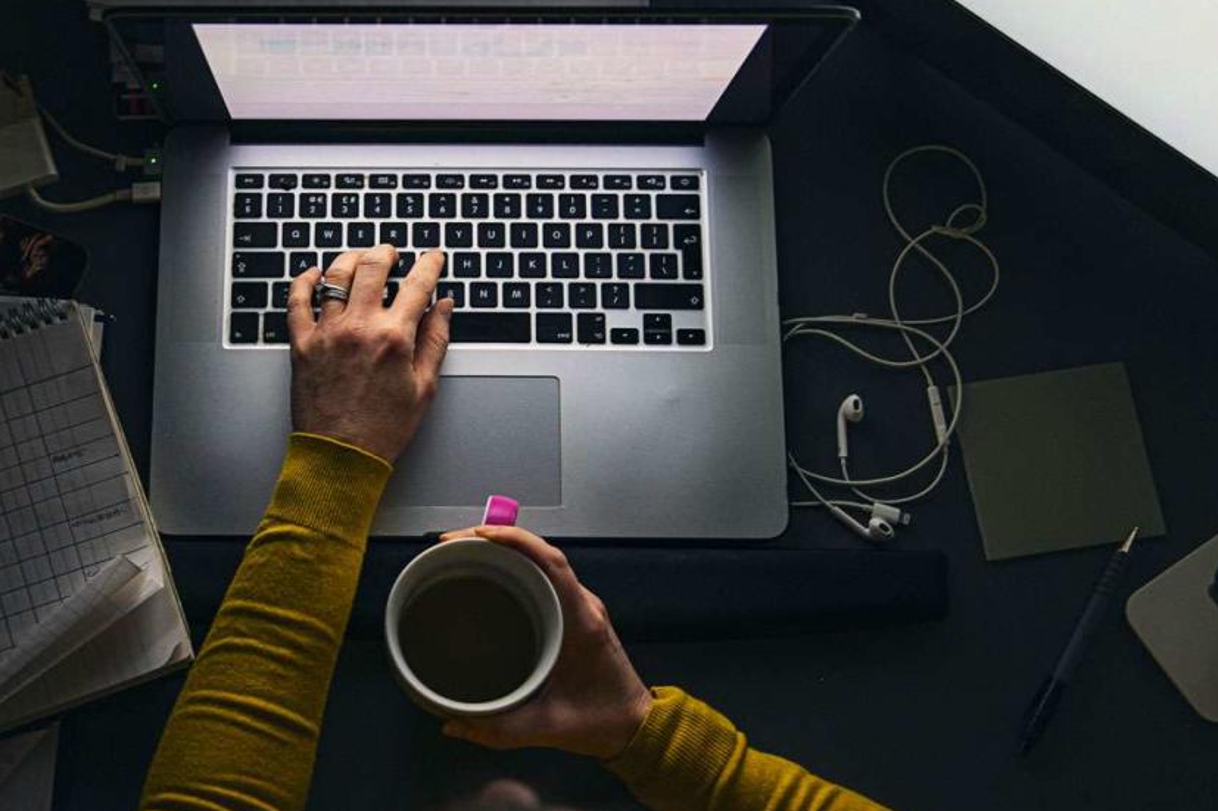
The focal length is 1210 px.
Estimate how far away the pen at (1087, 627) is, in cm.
76.5
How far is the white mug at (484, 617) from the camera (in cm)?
65.3
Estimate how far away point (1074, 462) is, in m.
0.81
